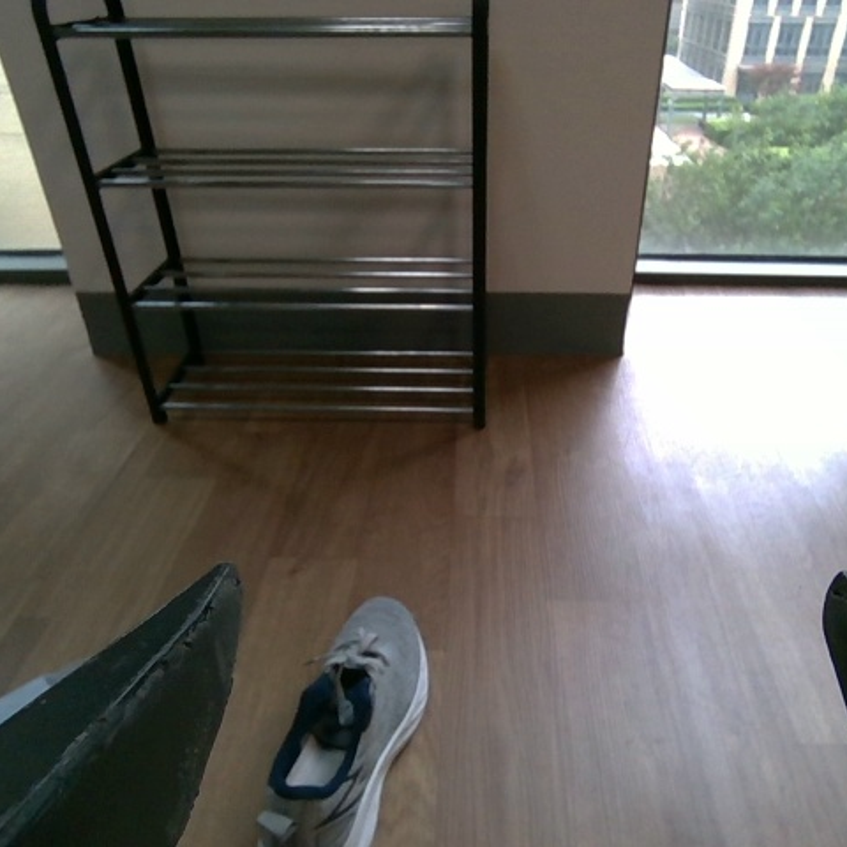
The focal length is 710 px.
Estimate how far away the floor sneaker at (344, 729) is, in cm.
57.9
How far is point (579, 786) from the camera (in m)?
0.60
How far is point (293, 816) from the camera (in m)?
0.52
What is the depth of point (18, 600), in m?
0.76
